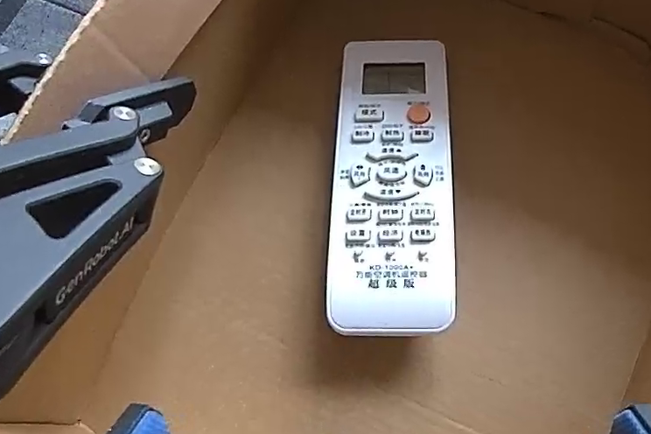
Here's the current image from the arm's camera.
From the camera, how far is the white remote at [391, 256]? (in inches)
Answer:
Close to 7.8 in.
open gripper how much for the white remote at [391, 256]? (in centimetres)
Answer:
It measures about 4.5 cm.
